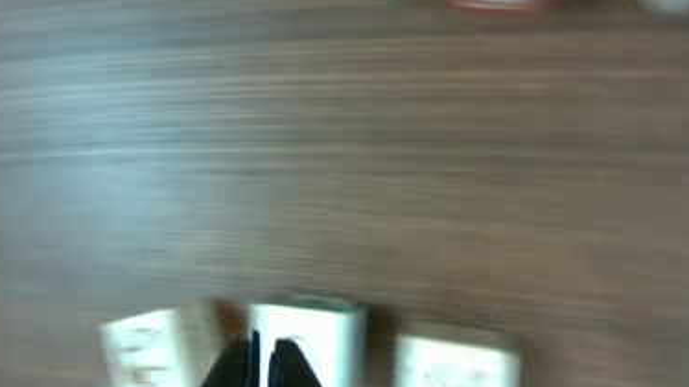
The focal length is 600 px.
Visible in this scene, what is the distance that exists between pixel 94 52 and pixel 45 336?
0.128 m

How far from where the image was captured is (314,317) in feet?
0.655

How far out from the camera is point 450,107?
223mm

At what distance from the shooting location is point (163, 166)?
0.801 feet

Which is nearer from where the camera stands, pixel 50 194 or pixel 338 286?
pixel 338 286

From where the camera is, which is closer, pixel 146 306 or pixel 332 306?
pixel 332 306

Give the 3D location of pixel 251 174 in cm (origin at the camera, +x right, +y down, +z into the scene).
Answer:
(-3.7, -0.8, 23.6)

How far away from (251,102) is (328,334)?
0.096 metres

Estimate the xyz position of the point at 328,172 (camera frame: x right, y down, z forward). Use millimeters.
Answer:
(-7, -8, 231)

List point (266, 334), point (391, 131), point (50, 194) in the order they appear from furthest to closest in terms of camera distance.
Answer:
1. point (50, 194)
2. point (391, 131)
3. point (266, 334)

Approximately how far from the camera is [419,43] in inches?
8.86

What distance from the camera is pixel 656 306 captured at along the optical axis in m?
0.209

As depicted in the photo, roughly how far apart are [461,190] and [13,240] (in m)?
0.197

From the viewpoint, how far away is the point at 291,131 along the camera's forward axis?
0.234m

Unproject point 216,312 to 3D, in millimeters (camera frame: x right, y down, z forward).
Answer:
(-51, 47, 238)

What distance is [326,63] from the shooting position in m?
0.231

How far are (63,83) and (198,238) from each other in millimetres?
97

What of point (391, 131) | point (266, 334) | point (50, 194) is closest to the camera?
point (266, 334)

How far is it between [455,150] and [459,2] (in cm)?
5.2

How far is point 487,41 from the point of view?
22.0 cm

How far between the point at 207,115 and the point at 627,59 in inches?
6.08

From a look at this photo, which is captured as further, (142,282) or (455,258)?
(142,282)

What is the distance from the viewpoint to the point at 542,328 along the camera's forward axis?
0.215 metres
